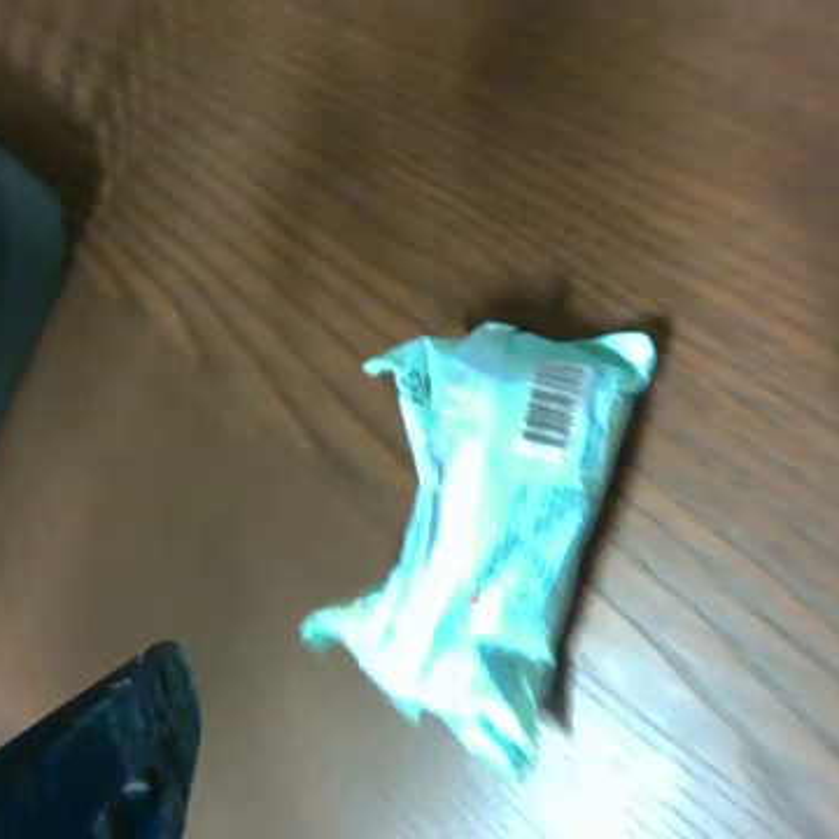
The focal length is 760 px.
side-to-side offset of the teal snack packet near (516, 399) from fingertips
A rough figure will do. 3 mm to the right
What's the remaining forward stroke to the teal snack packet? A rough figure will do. around 110 mm
